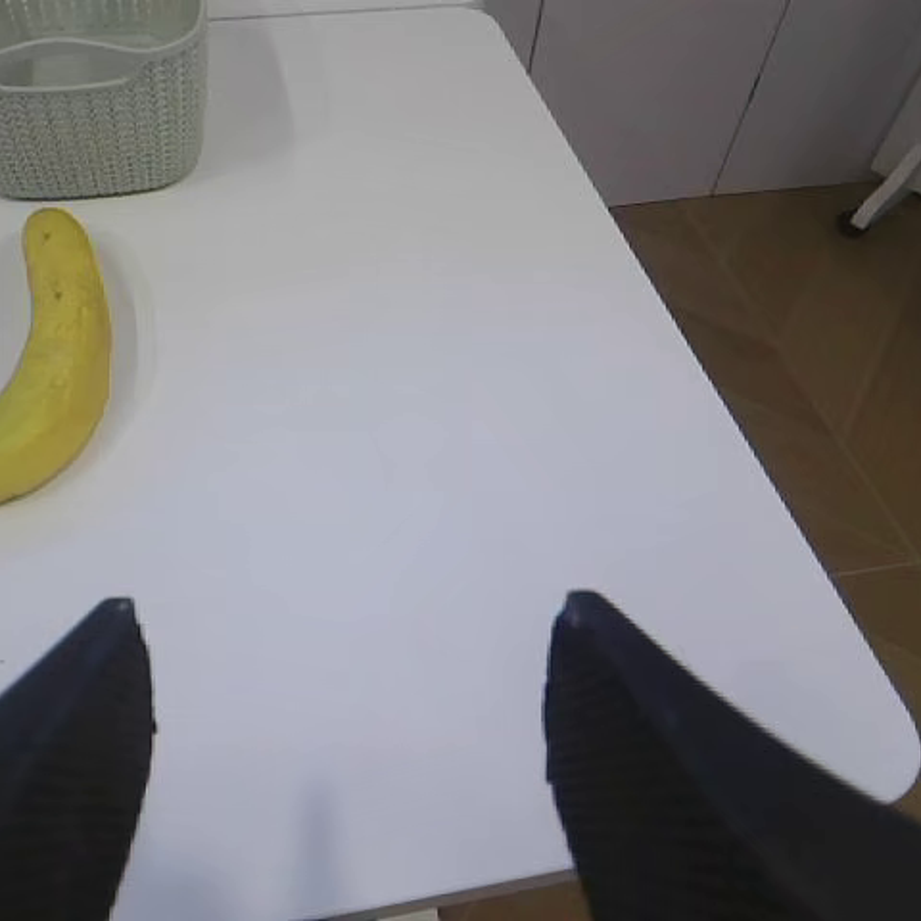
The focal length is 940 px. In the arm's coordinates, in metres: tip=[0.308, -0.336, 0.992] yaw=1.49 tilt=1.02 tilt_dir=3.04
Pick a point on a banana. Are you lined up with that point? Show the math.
Banana: pixel (31, 432)
Going straight down, the gripper lands at: (308, 894)
Gap right in the picture ~ -0.114 m
Gap up in the picture ~ 0.169 m
Picture right, in the arm's axes = (cos(yaw), sin(yaw)) = (cos(1.49), sin(1.49)) = (0.081, 0.997)
Picture up, in the arm's axes = (-sin(yaw), cos(yaw)) = (-0.997, 0.081)
Move = gap right * picture right + gap up * picture up = -0.114 * (0.081, 0.997) + 0.169 * (-0.997, 0.081) = (-0.178, -0.100) m
Target = tip + move = (0.308, -0.336) + (-0.178, -0.100) = (0.130, -0.436) m
Length of the move = sqrt((-0.178)**2 + (-0.100)**2) = 0.204 m
Lined up (within 0.02 m)? 0.204 >= 0.02, so no
